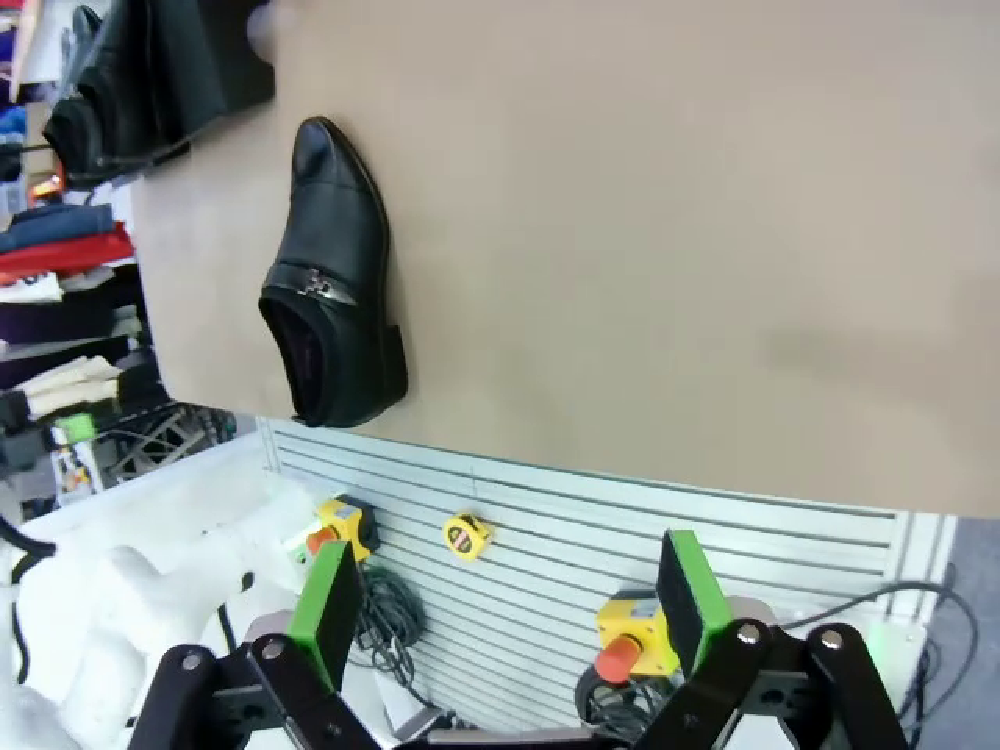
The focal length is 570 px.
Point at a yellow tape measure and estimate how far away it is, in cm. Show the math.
Location: (466, 535)
Edge pixels: (447, 521), (483, 548)
Size in pixels = sqrt((483 - 447)**2 + (548 - 521)**2) = 45 px
Real size ~ 5.9 cm
Distance = focal length * real size / size in pixels = 570 * 5.9 / 45 = 74.7 cm
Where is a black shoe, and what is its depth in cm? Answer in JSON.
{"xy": [324, 288], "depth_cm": 43.1}
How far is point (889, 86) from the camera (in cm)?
22.4
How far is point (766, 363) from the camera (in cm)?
31.8
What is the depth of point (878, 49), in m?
0.219
